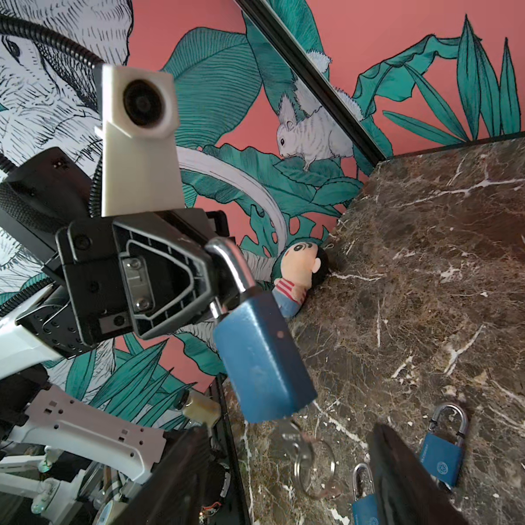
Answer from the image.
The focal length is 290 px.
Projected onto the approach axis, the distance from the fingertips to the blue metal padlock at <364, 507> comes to 12 centimetres.
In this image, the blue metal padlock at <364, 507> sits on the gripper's right.
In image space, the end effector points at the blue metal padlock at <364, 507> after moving down.
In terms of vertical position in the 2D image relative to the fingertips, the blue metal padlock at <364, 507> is further down.
